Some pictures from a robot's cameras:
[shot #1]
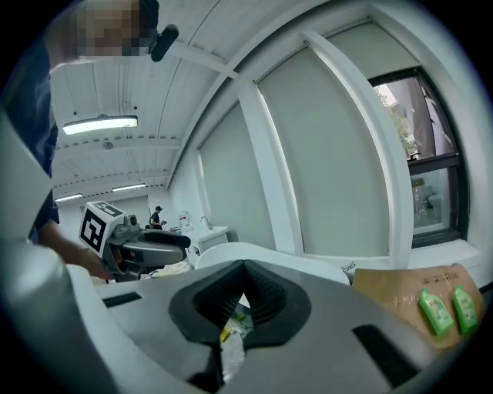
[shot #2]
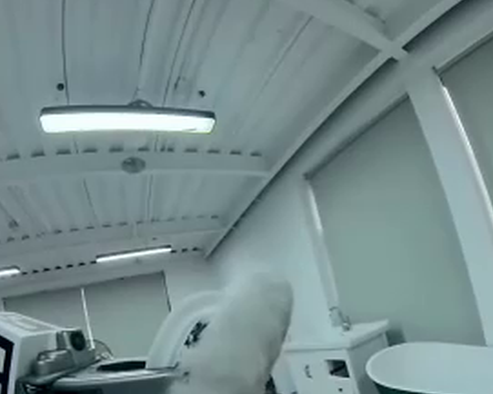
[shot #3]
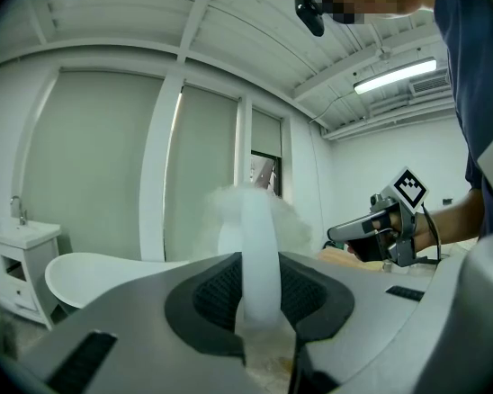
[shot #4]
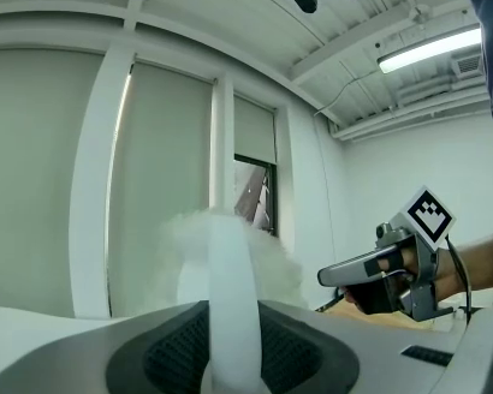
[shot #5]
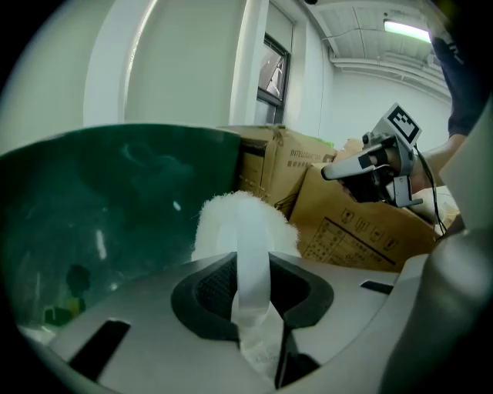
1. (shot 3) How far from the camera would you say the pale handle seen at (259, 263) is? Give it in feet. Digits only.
0.3
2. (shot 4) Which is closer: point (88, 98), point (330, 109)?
point (88, 98)
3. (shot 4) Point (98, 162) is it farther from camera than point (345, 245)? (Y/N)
N.
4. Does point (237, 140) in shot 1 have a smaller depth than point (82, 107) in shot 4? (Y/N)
N.
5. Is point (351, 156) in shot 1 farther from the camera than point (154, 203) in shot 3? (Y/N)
N.
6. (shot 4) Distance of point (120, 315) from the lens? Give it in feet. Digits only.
3.0
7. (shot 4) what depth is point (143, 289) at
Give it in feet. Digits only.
3.4
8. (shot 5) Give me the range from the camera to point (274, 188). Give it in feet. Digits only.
1.1
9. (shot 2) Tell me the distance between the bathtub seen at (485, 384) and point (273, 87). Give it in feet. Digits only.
8.4
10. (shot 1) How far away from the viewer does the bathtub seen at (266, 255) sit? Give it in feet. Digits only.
3.5
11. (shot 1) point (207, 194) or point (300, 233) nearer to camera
point (300, 233)
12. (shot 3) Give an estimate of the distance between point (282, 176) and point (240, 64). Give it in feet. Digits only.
5.4
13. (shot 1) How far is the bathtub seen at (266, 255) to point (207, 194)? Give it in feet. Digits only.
5.3
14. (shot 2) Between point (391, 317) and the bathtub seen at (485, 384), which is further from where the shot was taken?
point (391, 317)
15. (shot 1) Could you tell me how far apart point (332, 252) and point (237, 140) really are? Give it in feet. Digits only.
5.4
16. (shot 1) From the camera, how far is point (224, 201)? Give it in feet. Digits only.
5.8
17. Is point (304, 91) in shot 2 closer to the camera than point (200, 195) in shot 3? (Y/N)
N.
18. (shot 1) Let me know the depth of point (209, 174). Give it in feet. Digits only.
6.6
